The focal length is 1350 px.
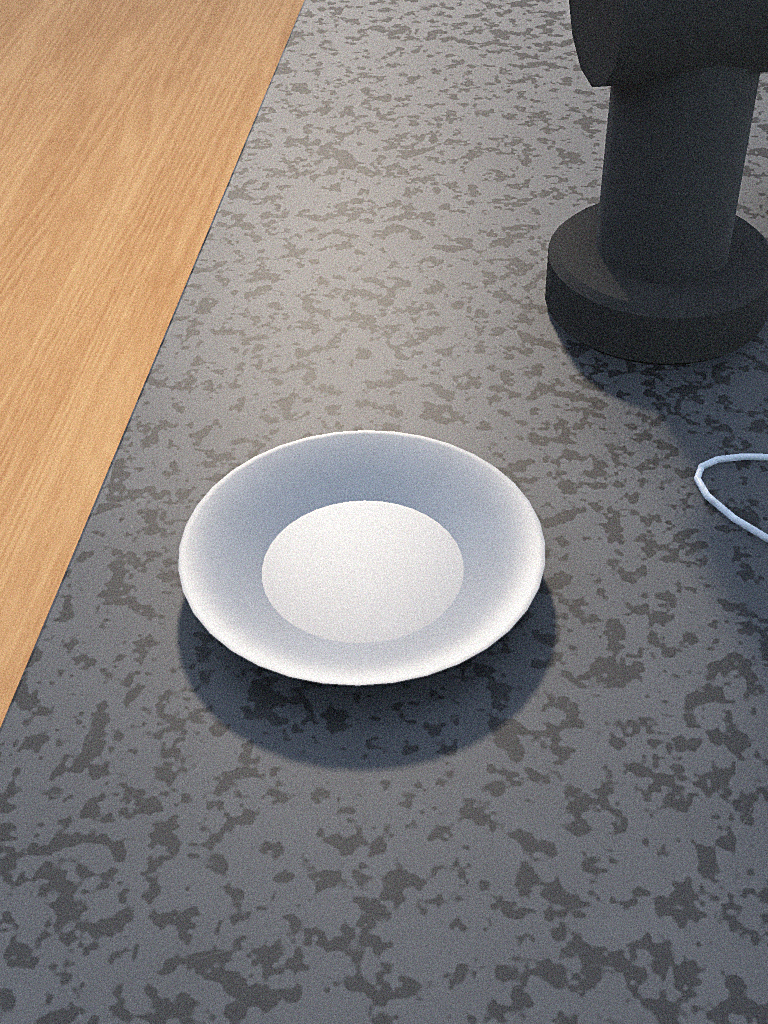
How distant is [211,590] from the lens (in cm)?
55.3

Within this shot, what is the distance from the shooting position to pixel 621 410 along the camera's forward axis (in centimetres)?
65.9

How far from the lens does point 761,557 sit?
581 mm

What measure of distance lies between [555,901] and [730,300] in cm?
33.3

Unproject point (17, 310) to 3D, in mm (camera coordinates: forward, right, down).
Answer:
(1968, -533, -293)

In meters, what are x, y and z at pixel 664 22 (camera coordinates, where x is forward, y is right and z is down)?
(0.572, 0.119, -0.207)

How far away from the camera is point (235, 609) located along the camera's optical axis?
548 mm

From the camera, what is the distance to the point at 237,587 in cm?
56.0

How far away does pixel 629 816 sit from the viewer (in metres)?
0.485

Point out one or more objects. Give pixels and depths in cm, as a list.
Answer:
- plate [361,557]: 58.0 cm

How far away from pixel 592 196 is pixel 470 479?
288 mm

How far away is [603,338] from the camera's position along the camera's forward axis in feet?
2.240

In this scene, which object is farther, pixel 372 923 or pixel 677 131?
pixel 677 131

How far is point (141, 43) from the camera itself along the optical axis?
2.658 meters

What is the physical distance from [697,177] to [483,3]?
46.4 cm

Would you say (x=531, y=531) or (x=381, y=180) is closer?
(x=531, y=531)

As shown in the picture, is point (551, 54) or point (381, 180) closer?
point (381, 180)

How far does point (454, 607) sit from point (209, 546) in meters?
0.107
